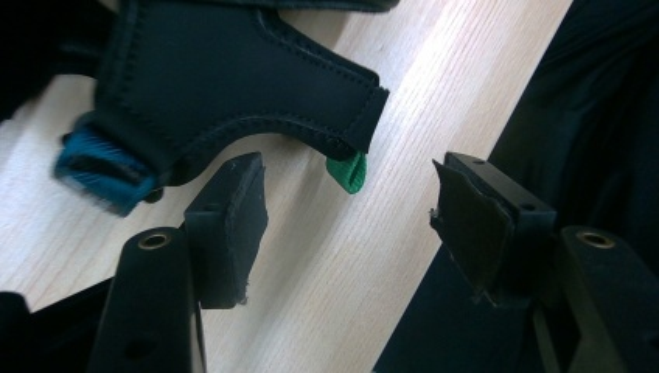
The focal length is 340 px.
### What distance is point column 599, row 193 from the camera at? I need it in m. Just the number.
0.209

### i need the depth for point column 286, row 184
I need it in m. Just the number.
0.147

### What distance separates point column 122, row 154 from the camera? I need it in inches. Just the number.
3.1

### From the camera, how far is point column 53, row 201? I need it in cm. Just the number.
12.9

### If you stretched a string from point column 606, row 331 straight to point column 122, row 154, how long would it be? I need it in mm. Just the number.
100

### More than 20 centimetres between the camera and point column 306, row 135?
no

